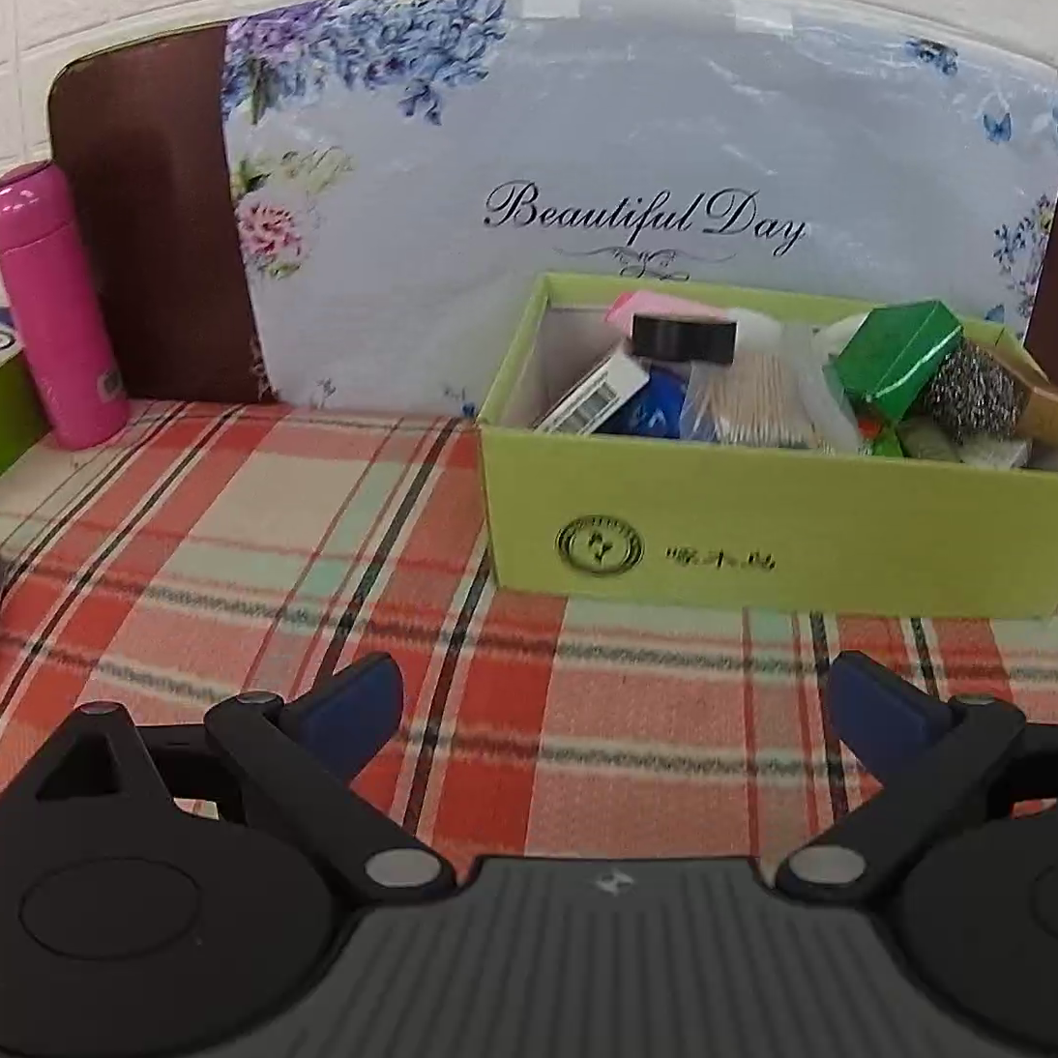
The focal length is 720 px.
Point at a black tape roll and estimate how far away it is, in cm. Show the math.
Position in the image: (683, 337)
Opposite edges: (628, 337), (735, 343)
Size in pixels = √((735 - 628)² + (343 - 337)²) = 107 px
True size ≈ 4.8 cm
Depth = focal length × true size / size in pixels = 720 × 4.8 / 107 = 32.3 cm
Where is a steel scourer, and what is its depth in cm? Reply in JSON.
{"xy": [971, 390], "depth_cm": 29.8}
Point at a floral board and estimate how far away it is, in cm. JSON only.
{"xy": [632, 207], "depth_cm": 36.5}
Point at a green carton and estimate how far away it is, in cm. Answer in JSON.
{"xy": [897, 356], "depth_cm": 30.3}
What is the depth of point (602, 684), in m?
0.28
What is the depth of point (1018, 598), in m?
0.30
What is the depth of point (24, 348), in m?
0.36
